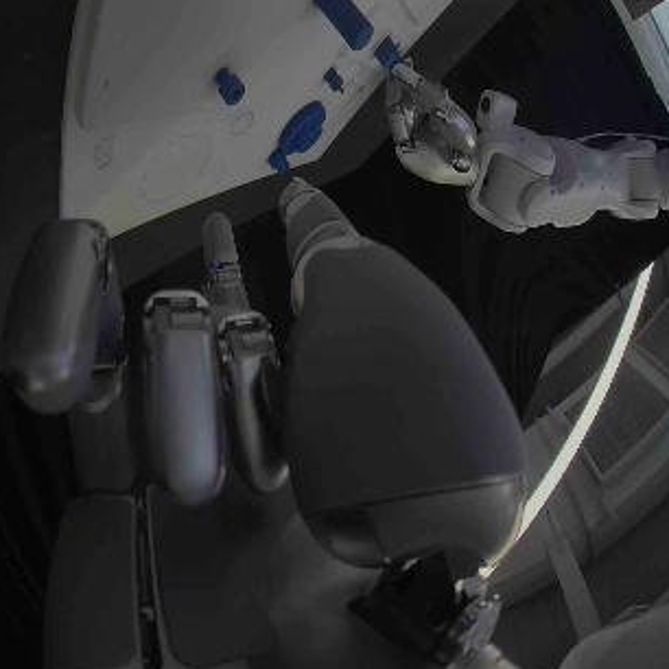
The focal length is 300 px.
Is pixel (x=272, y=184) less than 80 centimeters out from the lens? Yes
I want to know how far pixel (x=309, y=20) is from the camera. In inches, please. 5.3 inches
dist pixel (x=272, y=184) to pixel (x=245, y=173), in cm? 11.5 centimeters
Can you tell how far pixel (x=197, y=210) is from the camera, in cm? 28.3 centimeters
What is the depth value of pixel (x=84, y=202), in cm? 13.2 centimeters
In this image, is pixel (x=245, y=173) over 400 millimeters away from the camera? No
